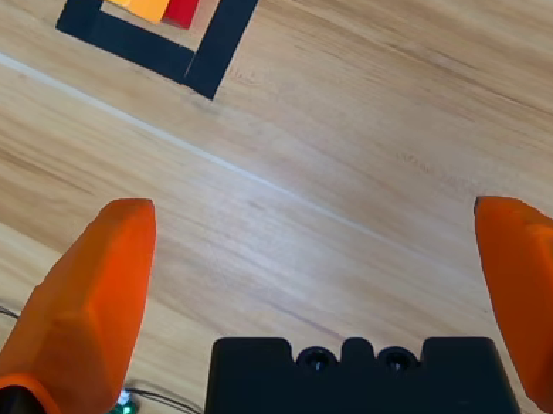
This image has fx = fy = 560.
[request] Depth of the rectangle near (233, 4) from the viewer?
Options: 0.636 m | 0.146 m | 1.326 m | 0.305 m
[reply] 0.305 m
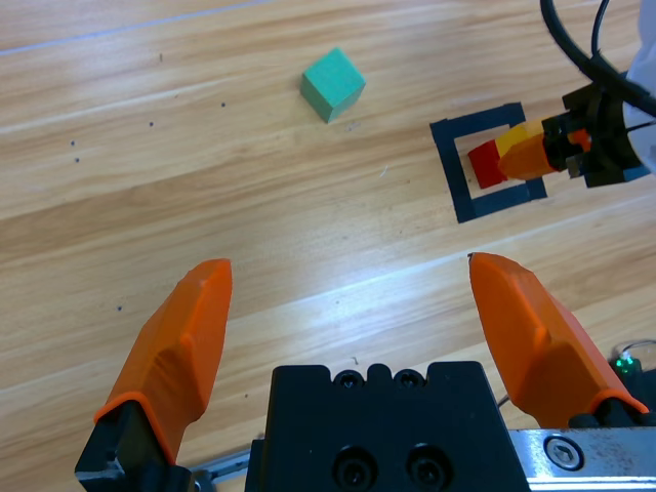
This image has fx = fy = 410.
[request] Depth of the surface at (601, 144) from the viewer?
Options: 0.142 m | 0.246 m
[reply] 0.246 m
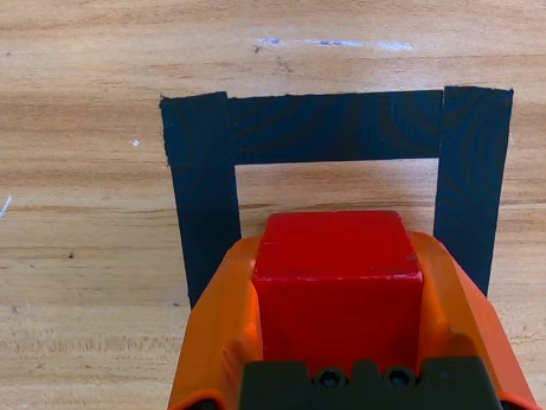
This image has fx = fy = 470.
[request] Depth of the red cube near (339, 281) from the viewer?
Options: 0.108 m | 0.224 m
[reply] 0.108 m
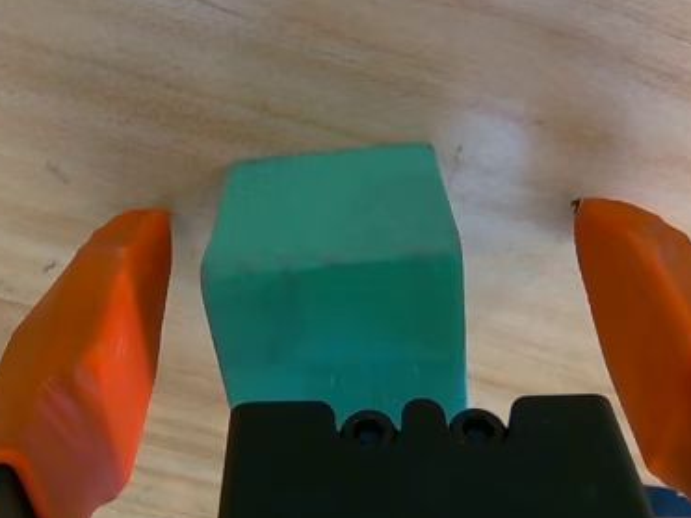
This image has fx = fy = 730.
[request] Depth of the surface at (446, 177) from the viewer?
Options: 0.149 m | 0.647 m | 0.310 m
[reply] 0.149 m
